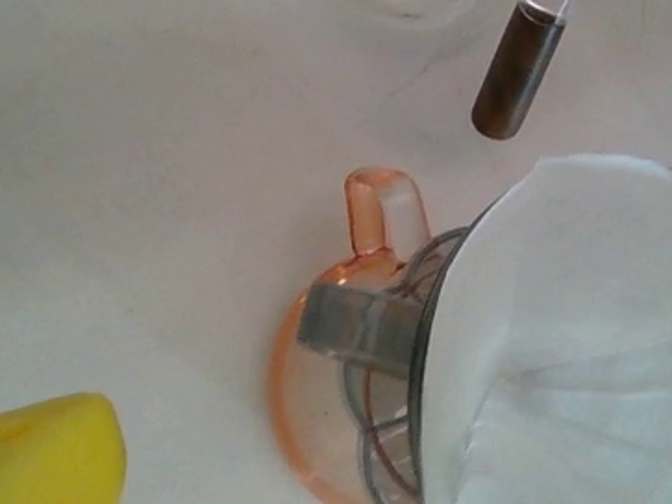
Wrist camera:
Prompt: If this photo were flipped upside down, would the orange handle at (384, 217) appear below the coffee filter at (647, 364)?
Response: yes

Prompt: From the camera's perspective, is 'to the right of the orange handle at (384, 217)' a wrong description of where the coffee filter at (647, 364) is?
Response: no

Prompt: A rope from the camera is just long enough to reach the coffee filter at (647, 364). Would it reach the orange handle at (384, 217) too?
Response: no

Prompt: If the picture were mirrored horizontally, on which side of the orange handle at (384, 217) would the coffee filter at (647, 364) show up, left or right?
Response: left

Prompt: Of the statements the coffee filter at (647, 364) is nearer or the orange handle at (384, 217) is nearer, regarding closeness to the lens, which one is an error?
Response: the orange handle is nearer

